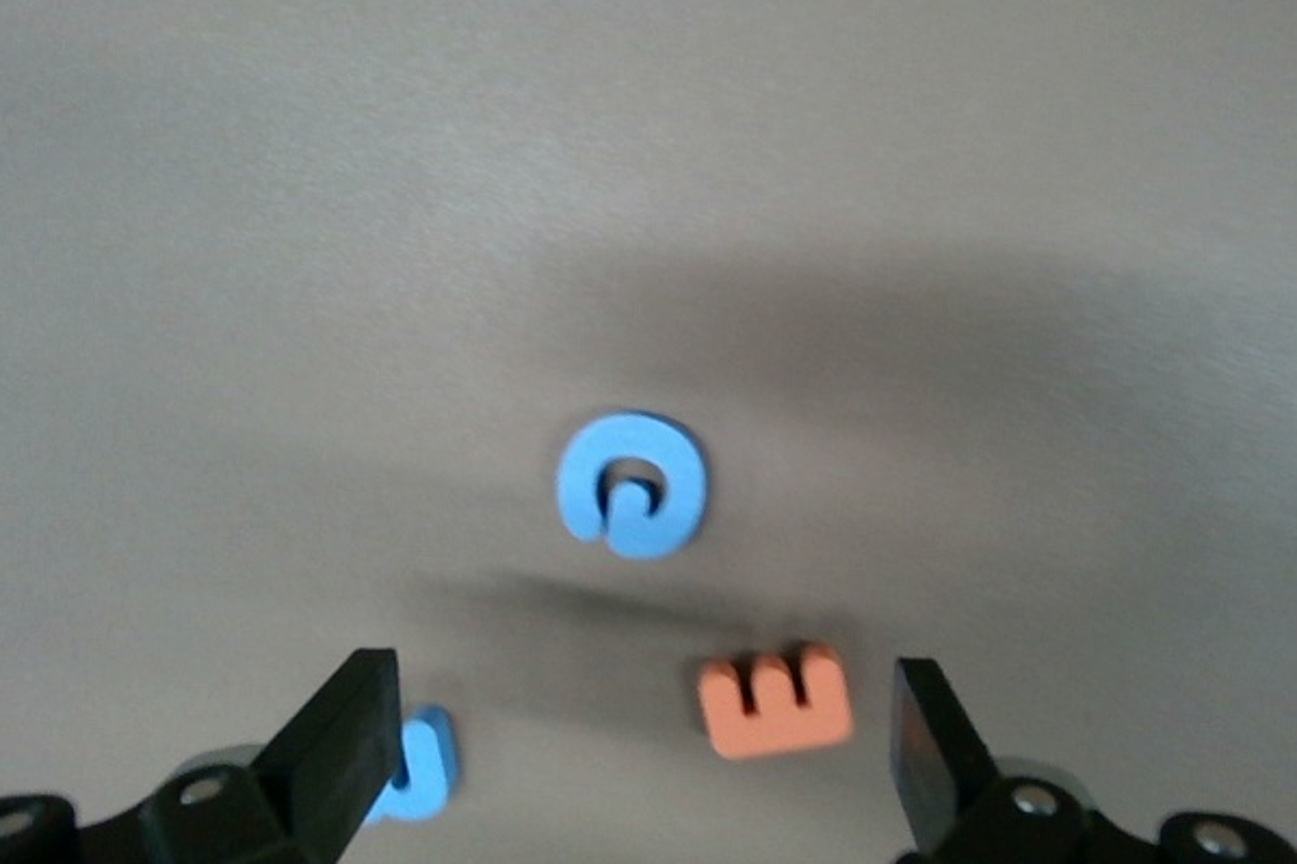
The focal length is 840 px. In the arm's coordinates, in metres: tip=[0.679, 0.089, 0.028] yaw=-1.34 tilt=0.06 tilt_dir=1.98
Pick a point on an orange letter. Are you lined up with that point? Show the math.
Orange letter: at (776, 698)
Going straight down, the gripper lands at: (663, 635)
Gap right in the picture ≈ 0.026 m
Gap up in the picture ≈ -0.010 m
Picture right, in the arm's axes = (cos(yaw), sin(yaw)) = (cos(-1.34), sin(-1.34)) = (0.229, -0.973)
Picture up, in the arm's axes = (-sin(yaw), cos(yaw)) = (0.973, 0.229)
Move = gap right × picture right + gap up × picture up = 0.026 × (0.229, -0.973) + (-0.010) × (0.973, 0.229) = (-0.004, -0.028) m
Target = tip + move = (0.679, 0.089) + (-0.004, -0.028) = (0.675, 0.061) m
Distance to move = √((-0.004)² + (-0.028)²) = 0.028 m
Lined up (within 0.02 m)? 0.028 ≥ 0.02, so no
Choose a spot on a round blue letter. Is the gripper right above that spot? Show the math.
Round blue letter: at (633, 483)
Going straight down, the gripper lands at: (663, 635)
Gap right in the picture ≈ -0.004 m
Gap up in the picture ≈ 0.038 m
Picture right, in the arm's axes = (cos(yaw), sin(yaw)) = (cos(-1.34), sin(-1.34)) = (0.229, -0.973)
Picture up, in the arm's axes = (-sin(yaw), cos(yaw)) = (0.973, 0.229)
Move = gap right × picture right + gap up × picture up = -0.004 × (0.229, -0.973) + 0.038 × (0.973, 0.229) = (0.036, 0.013) m
Target = tip + move = (0.679, 0.089) + (0.036, 0.013) = (0.715, 0.102) m
Distance to move = √(0.036² + 0.013²) = 0.038 m
Lined up (within 0.02 m)? 0.038 ≥ 0.02, so no
